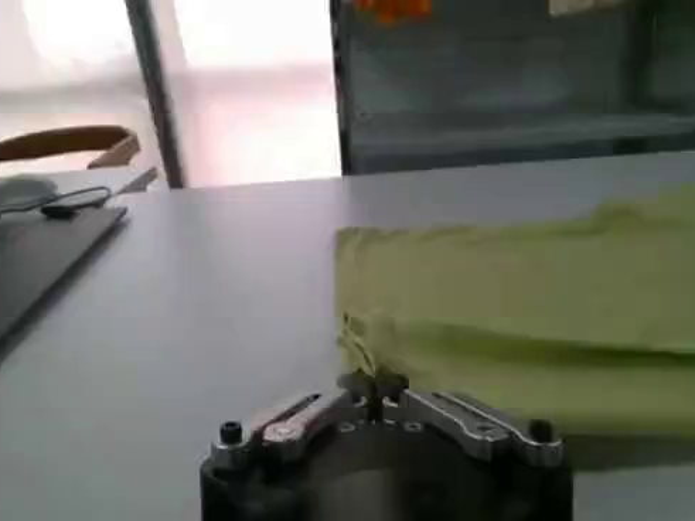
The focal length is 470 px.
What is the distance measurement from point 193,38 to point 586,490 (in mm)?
1832

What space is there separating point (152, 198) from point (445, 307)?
498mm

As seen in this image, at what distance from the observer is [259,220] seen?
1.831 ft

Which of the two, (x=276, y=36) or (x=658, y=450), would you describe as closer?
(x=658, y=450)

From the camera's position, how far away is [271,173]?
72.75 inches

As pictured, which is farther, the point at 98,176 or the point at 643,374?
the point at 98,176

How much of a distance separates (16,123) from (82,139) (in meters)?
0.345

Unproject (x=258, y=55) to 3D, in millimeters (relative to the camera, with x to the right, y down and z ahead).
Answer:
(-320, -730, 1669)

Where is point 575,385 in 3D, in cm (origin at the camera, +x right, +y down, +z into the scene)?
(12.4, 6.8, 25.3)

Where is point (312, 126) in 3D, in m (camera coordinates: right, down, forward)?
(-0.134, -0.502, 1.759)

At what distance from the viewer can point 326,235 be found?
497 mm

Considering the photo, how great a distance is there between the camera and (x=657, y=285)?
34.8 cm

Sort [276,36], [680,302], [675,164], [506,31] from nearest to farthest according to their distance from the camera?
[680,302] → [675,164] → [506,31] → [276,36]

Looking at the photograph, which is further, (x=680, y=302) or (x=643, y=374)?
(x=680, y=302)

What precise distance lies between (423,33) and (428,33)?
0.013m

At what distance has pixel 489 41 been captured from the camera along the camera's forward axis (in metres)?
1.457

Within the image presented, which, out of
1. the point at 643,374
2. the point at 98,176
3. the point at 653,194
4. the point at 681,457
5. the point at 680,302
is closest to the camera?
the point at 681,457

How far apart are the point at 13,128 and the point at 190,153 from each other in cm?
70.2

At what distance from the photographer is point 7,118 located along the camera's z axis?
70.80 inches

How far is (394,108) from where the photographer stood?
1.542 metres

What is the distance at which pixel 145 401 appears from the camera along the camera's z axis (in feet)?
0.912

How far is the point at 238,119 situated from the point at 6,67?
88.0 cm

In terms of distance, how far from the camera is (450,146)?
1222mm
